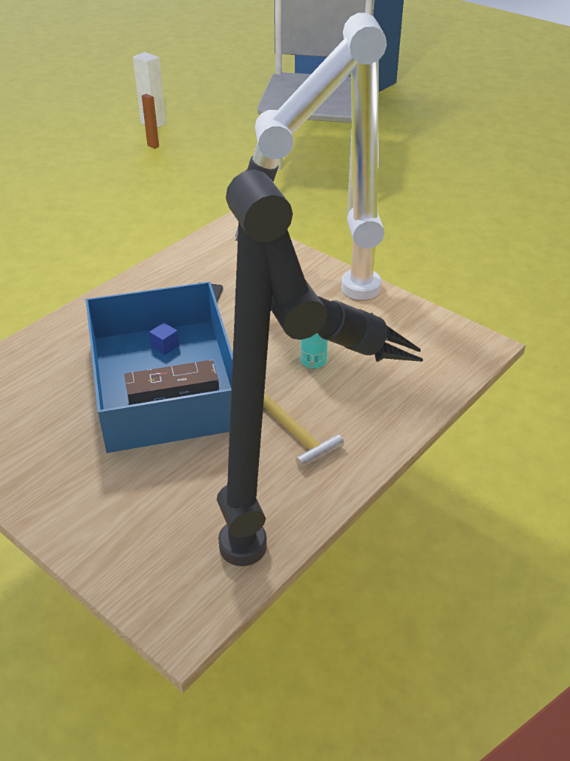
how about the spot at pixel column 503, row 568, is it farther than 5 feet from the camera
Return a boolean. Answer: True
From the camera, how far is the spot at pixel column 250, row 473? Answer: I'd estimate 4.6 feet.
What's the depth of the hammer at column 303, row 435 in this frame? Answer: Estimated at 5.8 feet.
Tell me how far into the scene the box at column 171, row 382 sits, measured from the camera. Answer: 5.9 feet.
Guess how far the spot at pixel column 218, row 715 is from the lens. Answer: 6.4 feet from the camera.
